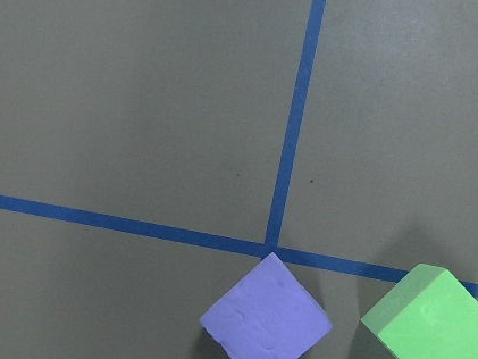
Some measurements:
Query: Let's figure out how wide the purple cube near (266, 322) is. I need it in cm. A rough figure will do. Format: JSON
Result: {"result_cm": 6}
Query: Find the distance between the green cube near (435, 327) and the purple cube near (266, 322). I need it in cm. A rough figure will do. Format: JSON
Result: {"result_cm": 10}
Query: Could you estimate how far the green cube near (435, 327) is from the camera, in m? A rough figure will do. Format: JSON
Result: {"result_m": 0.32}
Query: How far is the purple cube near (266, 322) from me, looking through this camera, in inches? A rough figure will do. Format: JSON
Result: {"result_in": 13}
